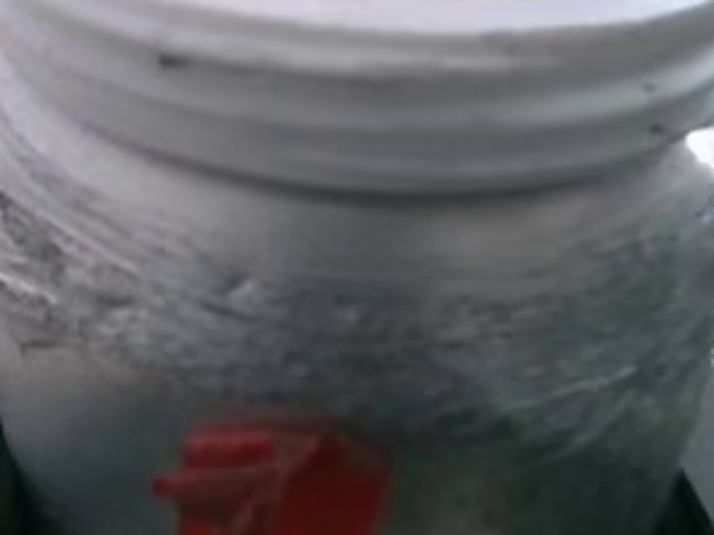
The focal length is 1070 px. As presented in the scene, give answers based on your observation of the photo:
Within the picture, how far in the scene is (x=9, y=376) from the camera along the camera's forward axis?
2.37 inches

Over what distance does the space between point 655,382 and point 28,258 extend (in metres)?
0.04

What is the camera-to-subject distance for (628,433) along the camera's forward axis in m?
0.06

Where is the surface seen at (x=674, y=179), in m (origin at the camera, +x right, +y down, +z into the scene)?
(0.017, -0.005, 0.060)

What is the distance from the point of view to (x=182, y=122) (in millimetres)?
51

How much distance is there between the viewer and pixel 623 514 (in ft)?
0.22

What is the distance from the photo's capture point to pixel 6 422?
0.06 m

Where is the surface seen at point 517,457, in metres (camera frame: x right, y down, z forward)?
(0.008, 0.010, 0.060)

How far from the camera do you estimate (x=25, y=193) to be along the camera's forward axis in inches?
2.16

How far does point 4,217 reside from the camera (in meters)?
0.06

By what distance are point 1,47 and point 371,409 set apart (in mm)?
27

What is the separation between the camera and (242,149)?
51mm

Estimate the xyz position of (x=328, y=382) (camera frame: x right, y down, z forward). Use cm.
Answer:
(-0.2, 0.6, 5.6)

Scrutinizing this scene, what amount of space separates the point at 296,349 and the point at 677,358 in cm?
2.2

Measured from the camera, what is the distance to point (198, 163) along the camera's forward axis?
2.04 inches
